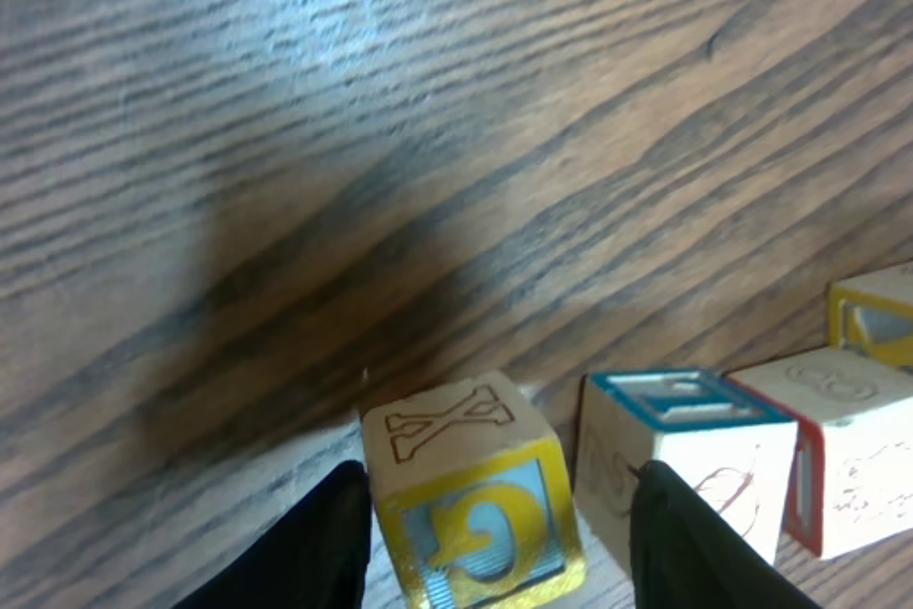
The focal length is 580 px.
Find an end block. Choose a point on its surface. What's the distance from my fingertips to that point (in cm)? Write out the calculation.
Where the fingertips would meet: at (489, 493), depth ~ 9.5 cm
End block: at (464, 484), depth ~ 8.9 cm
Forward = object depth - fingertip depth = 8.9 - 9.5 = -0.6 cm
Right of the fingertips ~ -0.4 cm
Down from the fingertips ~ -0.3 cm
Straight-line distance = sqrt(forward**2 + right**2 + down**2) = sqrt((-0.6)**2 + (-0.4)**2 + (-0.3)**2) = 0.8 cm
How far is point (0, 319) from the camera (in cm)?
9.2
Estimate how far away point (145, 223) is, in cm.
9.5
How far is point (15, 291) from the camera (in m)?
0.091
